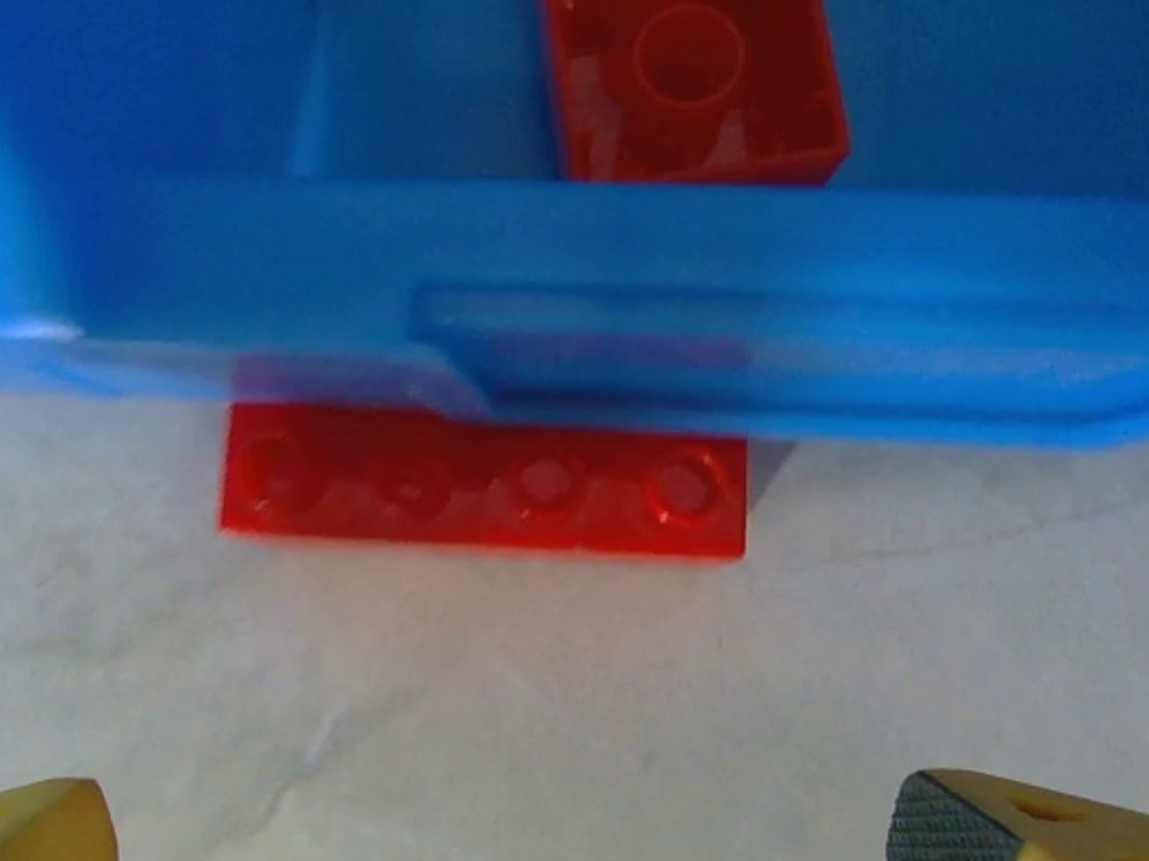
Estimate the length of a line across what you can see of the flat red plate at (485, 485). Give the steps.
Physical span: about 6.2 cm
Edges: (224, 466), (748, 496)
Span in pixels = sqrt((748 - 224)^2 + (496 - 466)^2) = 525 px
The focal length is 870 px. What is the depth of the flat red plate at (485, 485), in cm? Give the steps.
Distance from the camera = focal length * physical span / span in pixels = 870 * 6.2 / 525 = 10.3 cm
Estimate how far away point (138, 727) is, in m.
0.125
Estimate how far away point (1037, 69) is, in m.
0.120
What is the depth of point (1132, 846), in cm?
7.2
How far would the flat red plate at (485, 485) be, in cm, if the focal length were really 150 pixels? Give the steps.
Distance from the camera = focal length * physical span / span in pixels = 150 * 6.2 / 525 = 1.8 cm
